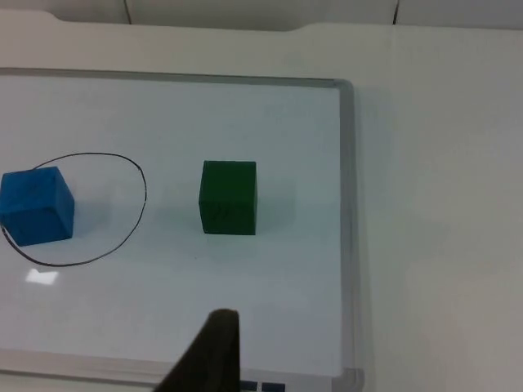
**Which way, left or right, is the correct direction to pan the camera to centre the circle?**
Left.

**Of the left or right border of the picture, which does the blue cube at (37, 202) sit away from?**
Right.

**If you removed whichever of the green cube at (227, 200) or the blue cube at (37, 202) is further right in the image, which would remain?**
The blue cube.

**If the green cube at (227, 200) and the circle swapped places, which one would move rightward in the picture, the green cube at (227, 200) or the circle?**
The circle.

